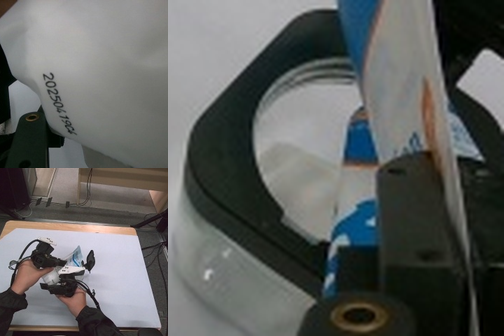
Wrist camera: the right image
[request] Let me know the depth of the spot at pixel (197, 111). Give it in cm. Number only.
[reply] 26.6
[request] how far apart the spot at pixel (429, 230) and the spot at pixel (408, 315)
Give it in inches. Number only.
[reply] 0.7
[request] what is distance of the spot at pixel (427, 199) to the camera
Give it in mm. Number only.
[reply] 97
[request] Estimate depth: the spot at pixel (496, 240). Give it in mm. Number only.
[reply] 87
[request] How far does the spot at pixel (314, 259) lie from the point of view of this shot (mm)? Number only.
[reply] 161
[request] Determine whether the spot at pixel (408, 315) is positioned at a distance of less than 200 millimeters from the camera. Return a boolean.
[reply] true
